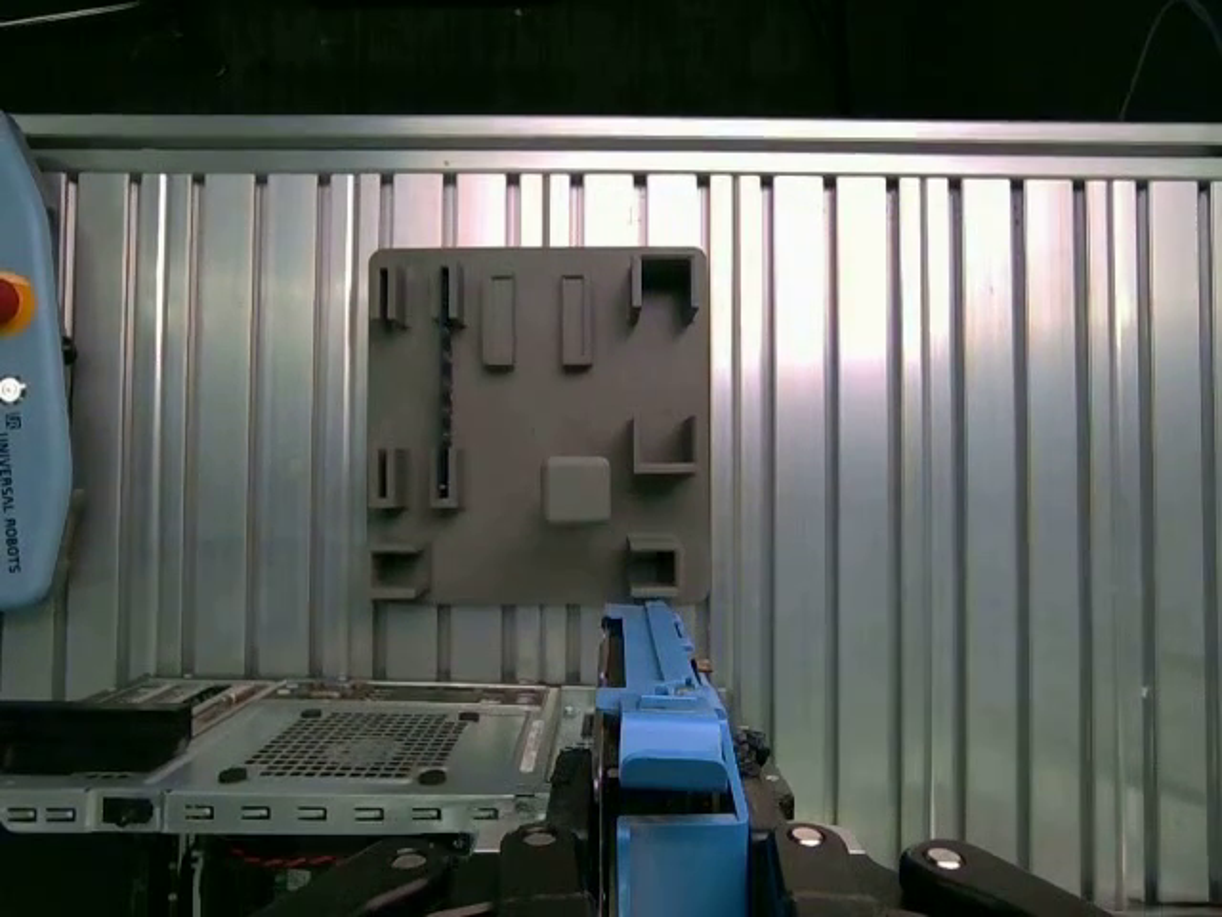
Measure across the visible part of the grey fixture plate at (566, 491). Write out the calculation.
Actual span ≈ 21.3 cm
Edges: (539, 249), (539, 602)
Span in pixels = 602 - 249 = 353 px
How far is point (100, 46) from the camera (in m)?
1.256
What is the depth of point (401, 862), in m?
0.105
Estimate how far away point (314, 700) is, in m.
0.410
